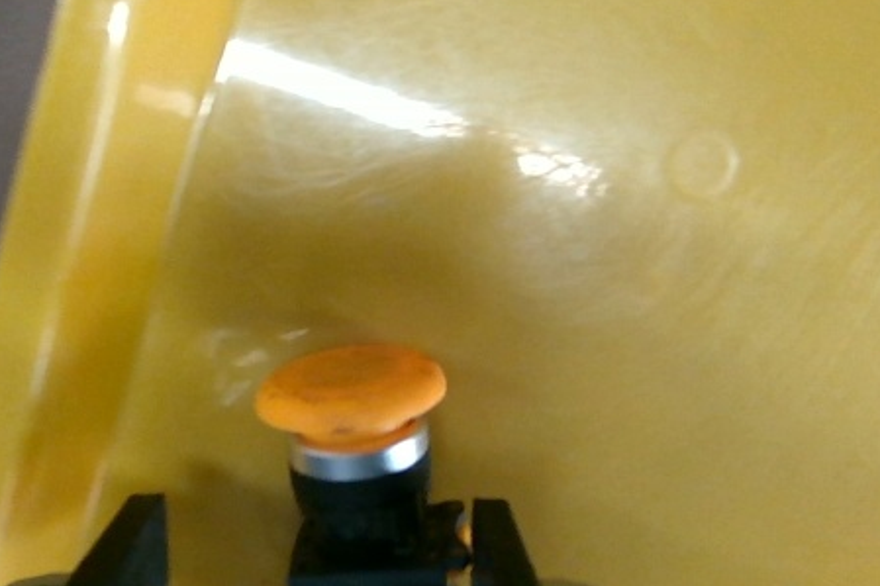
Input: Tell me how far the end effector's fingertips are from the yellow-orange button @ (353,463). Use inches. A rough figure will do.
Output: 1 in
